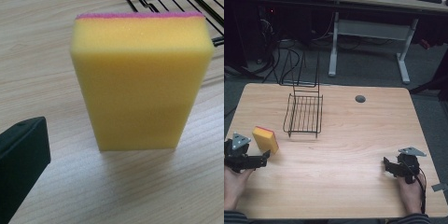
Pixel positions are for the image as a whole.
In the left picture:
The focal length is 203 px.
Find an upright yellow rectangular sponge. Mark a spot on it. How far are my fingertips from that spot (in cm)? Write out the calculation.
Where the fingertips would meet: at (145, 125), depth ≈ 11.4 cm
Upright yellow rectangular sponge: at (142, 79), depth ≈ 11.0 cm
Ahead = object depth - fingertip depth = 11.0 - 11.4 = -0.4 cm
Right of the fingertips ≈ -0.2 cm
Down from the fingertips ≈ -2.5 cm
Distance = √(ahead² + right² + down²) = √((-0.4)² + (-0.2)² + (-2.5)²) = 2.5 cm
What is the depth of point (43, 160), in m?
0.088
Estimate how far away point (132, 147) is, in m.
0.177
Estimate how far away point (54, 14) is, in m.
0.308
